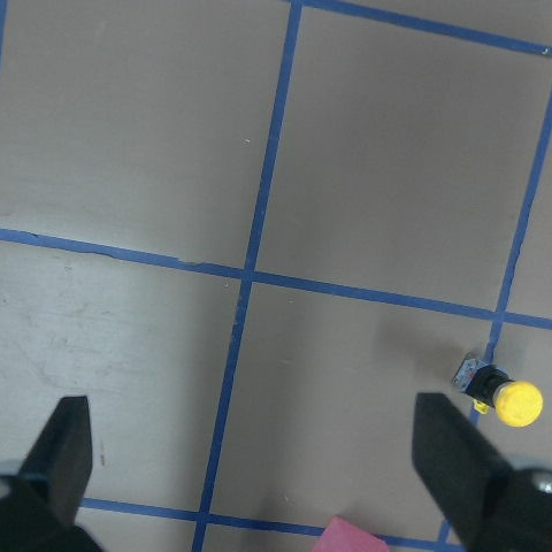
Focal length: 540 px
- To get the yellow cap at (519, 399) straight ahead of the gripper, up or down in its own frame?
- down
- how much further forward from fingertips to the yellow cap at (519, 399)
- 10.1 in
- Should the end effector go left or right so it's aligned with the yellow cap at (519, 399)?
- right
